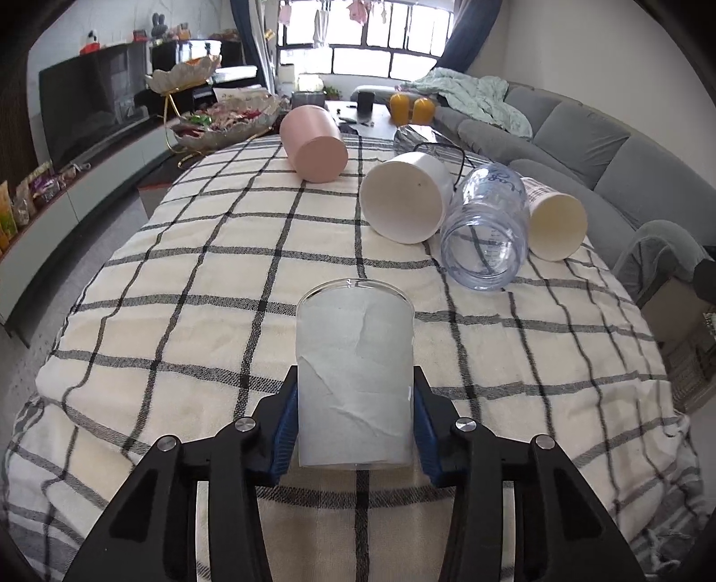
please estimate depth for the frosted cup seen at (354, 326)
A: 1.4 in
B: 3.8 in
C: 2.3 in
=> B
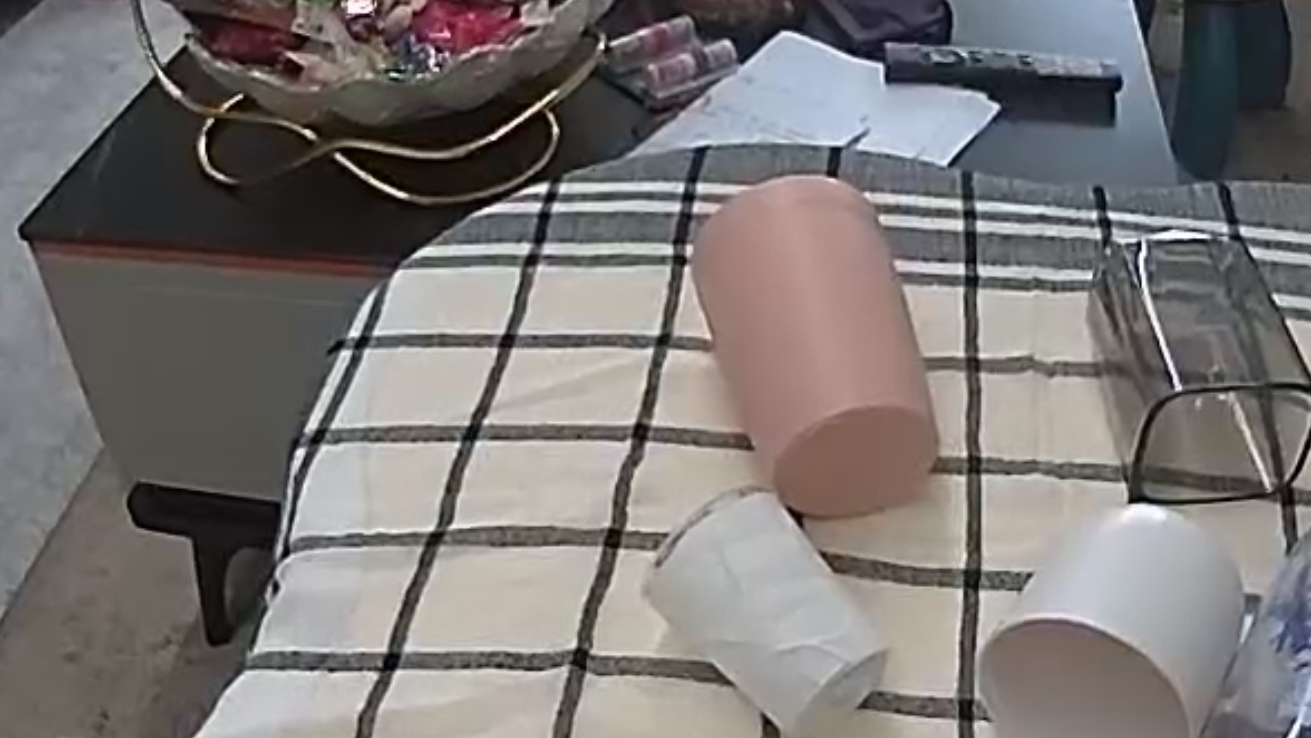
please estimate depth for the pink cup seen at (819, 355)
A: 17.5 in
B: 36.1 in
C: 154.1 in
D: 74.6 in
=> A
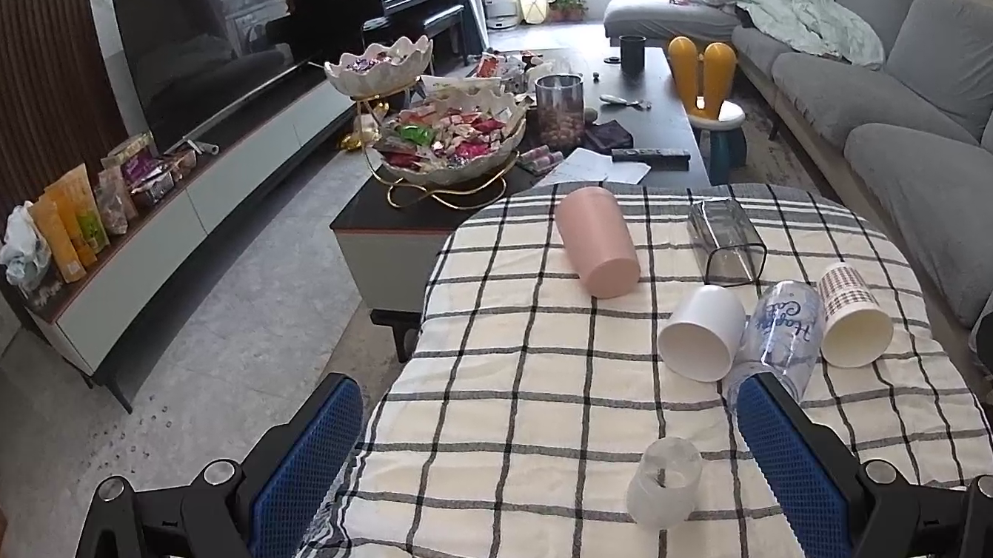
please estimate depth for the white cup seen at (700, 338)
A: 13.6 in
B: 7.2 in
=> A
